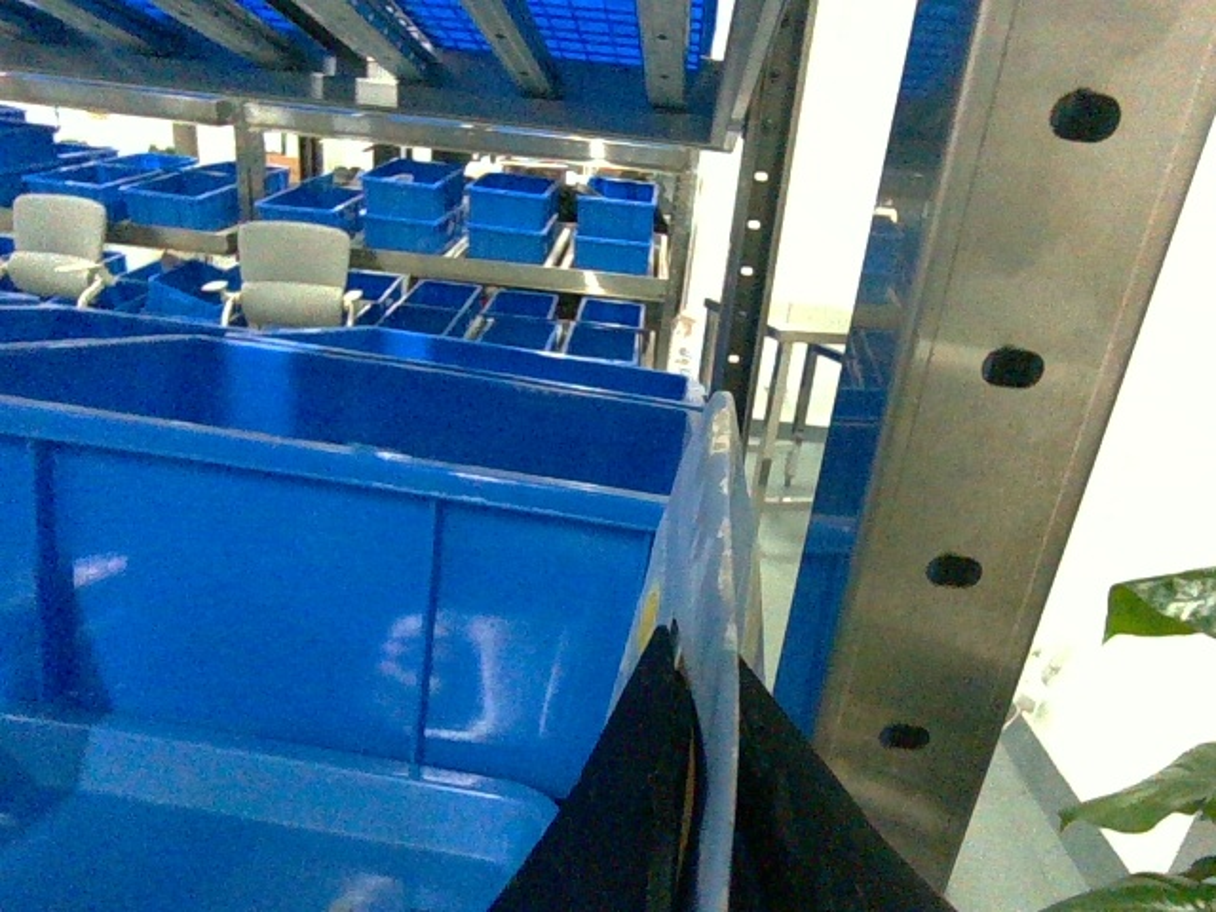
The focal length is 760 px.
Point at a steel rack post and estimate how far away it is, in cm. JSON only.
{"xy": [990, 437], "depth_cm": 16.8}
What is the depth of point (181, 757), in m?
0.375
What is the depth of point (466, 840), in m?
0.364
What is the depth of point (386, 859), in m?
0.355
